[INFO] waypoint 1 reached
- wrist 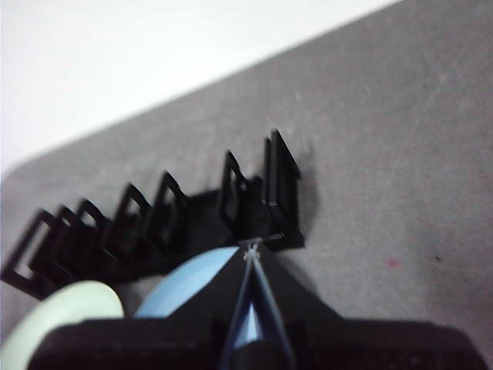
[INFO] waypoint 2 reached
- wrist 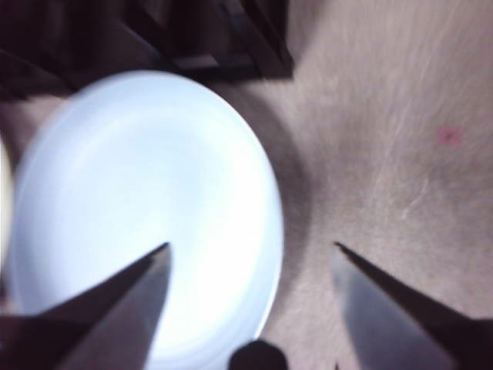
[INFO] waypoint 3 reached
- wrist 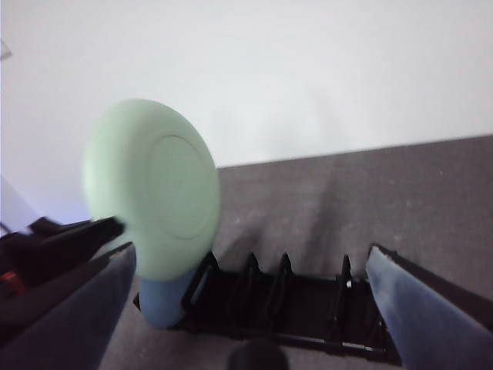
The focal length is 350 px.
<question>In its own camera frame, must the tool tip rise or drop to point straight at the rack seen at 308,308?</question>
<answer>Camera frame says down.</answer>
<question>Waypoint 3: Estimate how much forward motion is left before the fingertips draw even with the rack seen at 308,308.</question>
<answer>31.3 cm from the fingertips.</answer>
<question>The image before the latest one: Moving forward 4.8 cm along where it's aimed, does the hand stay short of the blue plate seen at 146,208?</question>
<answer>Yes.</answer>
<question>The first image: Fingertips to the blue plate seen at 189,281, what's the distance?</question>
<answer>Roughly 29.0 cm.</answer>
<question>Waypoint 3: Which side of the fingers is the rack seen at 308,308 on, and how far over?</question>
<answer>8.6 cm right to line up with the rack seen at 308,308.</answer>
